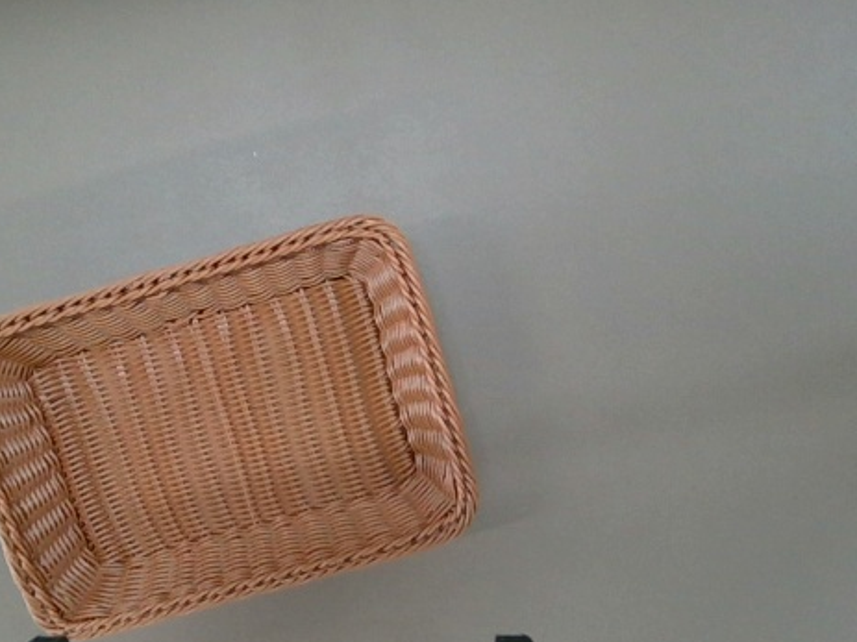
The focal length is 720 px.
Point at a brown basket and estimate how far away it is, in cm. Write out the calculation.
Pixel: (223, 428)
Opposite edges: (166, 270), (258, 590)
Size in the image = √((258 - 166)² + (590 - 270)²) = 333 px
Actual size ≈ 23.9 cm
Distance from the camera = focal length × actual size / size in the image = 720 × 23.9 / 333 = 51.7 cm
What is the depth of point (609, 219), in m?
0.56
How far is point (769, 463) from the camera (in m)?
0.57
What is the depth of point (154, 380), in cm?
56.1
